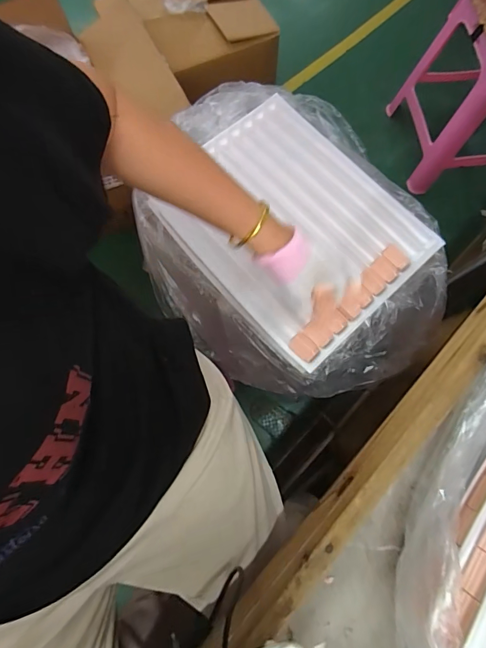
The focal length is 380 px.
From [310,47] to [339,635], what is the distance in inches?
75.99

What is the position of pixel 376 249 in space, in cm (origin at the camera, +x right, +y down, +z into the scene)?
(21.3, -12.4, 58.5)

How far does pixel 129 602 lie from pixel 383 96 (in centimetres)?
148.6

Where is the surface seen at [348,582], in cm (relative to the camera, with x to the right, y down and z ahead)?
(9.4, 22.3, 36.6)

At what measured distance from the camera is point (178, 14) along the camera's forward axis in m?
0.915

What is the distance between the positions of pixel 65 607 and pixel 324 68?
61.50 inches

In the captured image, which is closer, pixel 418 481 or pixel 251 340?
pixel 418 481

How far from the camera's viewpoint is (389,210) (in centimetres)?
59.9

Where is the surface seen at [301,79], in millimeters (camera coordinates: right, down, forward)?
(217, -917, 1295)

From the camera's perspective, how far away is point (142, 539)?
0.433 m

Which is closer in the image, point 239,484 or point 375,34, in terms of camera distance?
point 239,484

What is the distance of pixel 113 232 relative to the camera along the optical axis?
1061mm

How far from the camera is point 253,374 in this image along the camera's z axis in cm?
68.0

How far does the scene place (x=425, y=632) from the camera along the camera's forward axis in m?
0.285

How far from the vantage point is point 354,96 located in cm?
121.8

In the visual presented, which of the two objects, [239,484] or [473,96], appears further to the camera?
[473,96]

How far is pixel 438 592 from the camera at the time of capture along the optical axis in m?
0.283

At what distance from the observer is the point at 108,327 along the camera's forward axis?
0.303 m

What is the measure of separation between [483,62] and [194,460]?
1029 mm

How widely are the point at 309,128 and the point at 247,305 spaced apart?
0.339 metres

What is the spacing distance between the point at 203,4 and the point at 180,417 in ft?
3.607

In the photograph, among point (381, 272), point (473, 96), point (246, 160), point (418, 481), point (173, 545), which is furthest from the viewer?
point (473, 96)

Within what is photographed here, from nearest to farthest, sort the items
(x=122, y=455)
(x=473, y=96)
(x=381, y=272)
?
(x=122, y=455) → (x=381, y=272) → (x=473, y=96)
